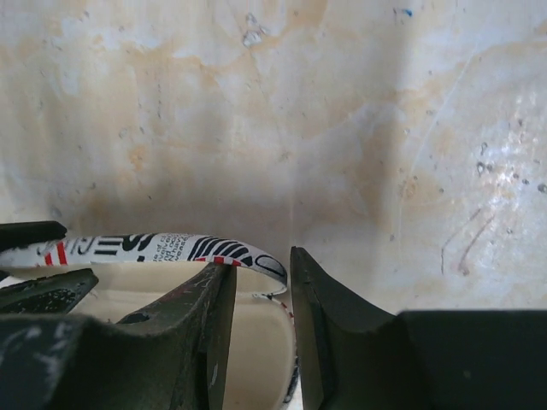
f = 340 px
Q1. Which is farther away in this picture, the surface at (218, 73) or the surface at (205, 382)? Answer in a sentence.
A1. Of the surface at (218, 73) and the surface at (205, 382), the one farther from the camera is the surface at (218, 73).

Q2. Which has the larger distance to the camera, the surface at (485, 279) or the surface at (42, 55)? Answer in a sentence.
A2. Of the surface at (485, 279) and the surface at (42, 55), the camera is farther from the surface at (42, 55).

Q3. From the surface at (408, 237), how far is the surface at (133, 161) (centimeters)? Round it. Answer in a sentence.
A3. The distance separating the surface at (408, 237) and the surface at (133, 161) is roughly 14 cm.

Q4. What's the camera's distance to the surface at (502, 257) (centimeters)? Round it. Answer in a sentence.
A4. The surface at (502, 257) has a depth from the camera of 13 cm.

